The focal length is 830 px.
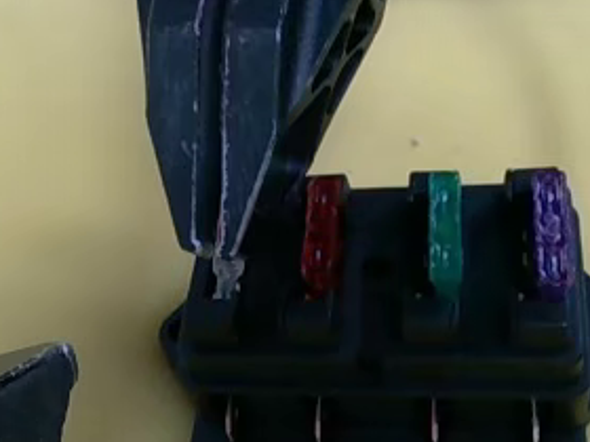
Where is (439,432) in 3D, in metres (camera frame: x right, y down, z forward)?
(0.023, 0.034, 0.130)

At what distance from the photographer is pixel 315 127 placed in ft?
0.389

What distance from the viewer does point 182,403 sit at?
0.145m

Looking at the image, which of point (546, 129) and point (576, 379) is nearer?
point (576, 379)

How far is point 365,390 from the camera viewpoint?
12.2 centimetres

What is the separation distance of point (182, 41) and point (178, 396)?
65mm

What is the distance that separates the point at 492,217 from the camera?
0.128 metres

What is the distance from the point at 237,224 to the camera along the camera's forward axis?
0.111 metres

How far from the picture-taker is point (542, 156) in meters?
0.174

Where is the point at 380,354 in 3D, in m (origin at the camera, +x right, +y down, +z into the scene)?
(0.012, 0.019, 0.118)

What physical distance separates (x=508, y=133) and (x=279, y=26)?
88mm

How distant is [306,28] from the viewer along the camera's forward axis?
0.106 meters

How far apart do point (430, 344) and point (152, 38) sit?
0.057m

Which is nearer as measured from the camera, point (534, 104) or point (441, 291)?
point (441, 291)

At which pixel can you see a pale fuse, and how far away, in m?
[224, 278], 0.120 m

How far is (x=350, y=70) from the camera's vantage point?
0.122m

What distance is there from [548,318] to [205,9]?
0.204 feet
